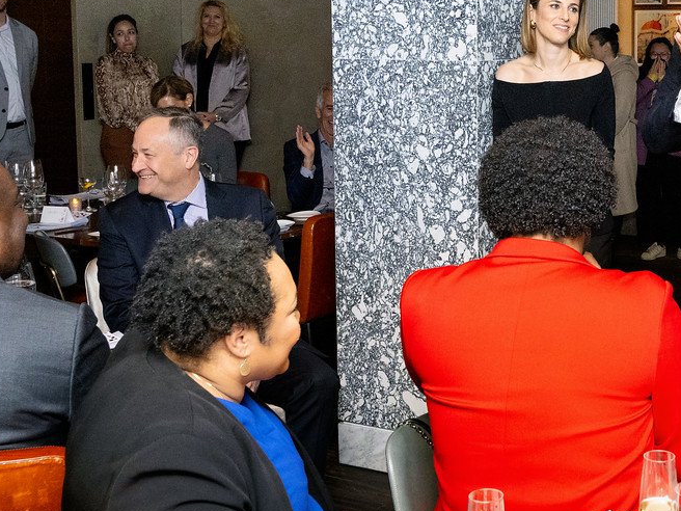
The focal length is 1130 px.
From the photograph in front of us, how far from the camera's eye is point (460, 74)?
4.10 m

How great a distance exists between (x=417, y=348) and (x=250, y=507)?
45 cm

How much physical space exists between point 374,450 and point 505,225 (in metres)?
2.40

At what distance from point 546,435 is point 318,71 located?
28.2 feet

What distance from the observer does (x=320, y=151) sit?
6100 mm

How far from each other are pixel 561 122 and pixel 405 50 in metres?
1.89

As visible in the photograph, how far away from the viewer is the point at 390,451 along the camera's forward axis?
2.31 m

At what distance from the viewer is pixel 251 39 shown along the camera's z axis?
424 inches

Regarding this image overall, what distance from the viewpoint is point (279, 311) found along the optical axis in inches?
81.9

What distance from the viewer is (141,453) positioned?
5.83 feet

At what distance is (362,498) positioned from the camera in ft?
14.0

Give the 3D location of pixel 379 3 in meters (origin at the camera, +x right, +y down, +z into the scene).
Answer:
(0.14, -0.93, 4.19)

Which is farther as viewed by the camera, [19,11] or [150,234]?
[19,11]

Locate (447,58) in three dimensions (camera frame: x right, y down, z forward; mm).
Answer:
(389, -717, 4101)

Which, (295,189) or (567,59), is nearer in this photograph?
(567,59)

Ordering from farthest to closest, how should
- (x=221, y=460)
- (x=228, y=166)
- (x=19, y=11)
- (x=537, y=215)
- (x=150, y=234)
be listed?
(x=19, y=11) → (x=228, y=166) → (x=150, y=234) → (x=537, y=215) → (x=221, y=460)

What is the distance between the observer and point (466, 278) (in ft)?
6.84

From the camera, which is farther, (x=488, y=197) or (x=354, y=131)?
(x=354, y=131)

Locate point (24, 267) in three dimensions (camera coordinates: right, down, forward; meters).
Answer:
(-1.03, 0.03, 4.02)

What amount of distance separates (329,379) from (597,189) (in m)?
1.99

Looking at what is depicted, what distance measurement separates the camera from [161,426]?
5.93ft

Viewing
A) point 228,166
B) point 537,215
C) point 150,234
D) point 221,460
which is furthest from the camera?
point 228,166

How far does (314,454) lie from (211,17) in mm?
6491
